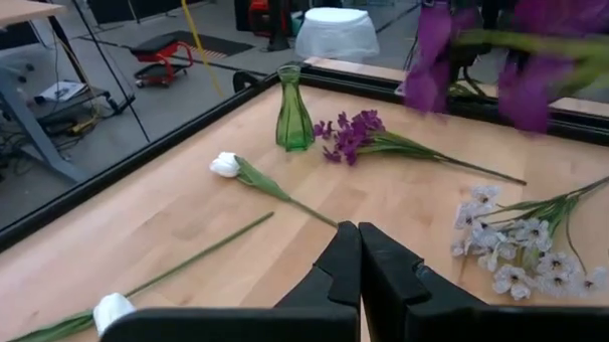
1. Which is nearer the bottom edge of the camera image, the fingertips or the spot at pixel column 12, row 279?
the spot at pixel column 12, row 279
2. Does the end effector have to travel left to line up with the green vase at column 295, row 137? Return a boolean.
true
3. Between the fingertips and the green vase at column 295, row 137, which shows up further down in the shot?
the fingertips
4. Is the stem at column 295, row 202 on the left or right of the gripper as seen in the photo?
left
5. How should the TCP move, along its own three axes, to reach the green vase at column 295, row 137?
2.3 in to the left, then 2.2 in down, then 17.1 in forward
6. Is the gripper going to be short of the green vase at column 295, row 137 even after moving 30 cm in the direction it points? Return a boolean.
true
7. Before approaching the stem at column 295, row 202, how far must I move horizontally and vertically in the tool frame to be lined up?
2.0 in to the left, then 4.7 in down
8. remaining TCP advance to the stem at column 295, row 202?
12.4 in
